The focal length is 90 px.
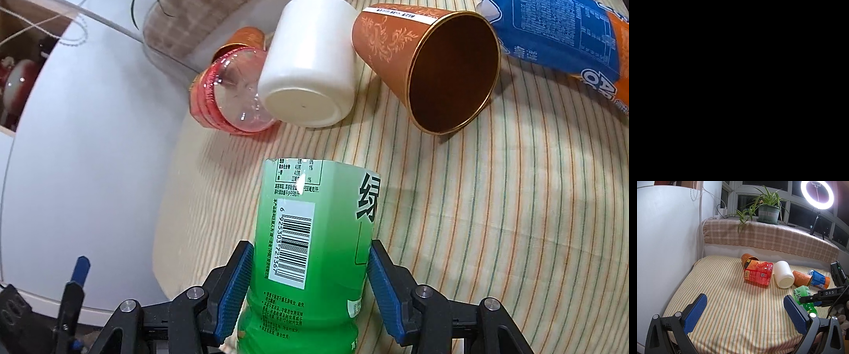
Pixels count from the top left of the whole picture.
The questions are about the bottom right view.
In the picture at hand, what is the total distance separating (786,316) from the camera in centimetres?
22.3

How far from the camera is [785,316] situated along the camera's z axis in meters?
0.224

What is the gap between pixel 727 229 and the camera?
44.9 centimetres

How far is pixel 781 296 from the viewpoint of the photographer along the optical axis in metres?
0.292

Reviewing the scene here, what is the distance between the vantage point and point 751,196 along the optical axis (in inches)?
36.12

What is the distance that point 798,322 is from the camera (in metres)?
0.064

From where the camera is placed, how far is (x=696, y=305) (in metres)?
0.081

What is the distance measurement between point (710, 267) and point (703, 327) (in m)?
0.274

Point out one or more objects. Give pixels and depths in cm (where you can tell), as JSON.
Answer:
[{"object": "plaid-covered ledge", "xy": [766, 238], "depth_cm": 44.7}, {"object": "cushion", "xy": [737, 309], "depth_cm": 24.4}, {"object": "ring light", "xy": [816, 195]}, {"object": "white cabinet", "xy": [656, 248]}, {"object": "red cup", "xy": [758, 273], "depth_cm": 29.9}, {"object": "potted plant", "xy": [768, 211], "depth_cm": 45.1}]

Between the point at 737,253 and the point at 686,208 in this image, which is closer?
the point at 686,208

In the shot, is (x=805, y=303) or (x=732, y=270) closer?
(x=805, y=303)

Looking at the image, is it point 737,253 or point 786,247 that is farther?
point 737,253

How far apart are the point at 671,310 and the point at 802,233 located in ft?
2.211

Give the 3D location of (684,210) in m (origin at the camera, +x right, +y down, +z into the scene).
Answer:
(-0.257, -0.247, 0.289)

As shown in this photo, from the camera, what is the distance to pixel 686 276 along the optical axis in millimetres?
405

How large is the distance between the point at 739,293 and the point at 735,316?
0.085 m

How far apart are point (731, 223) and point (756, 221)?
168 mm

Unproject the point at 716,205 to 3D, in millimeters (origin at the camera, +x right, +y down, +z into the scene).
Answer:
(-197, -463, 566)
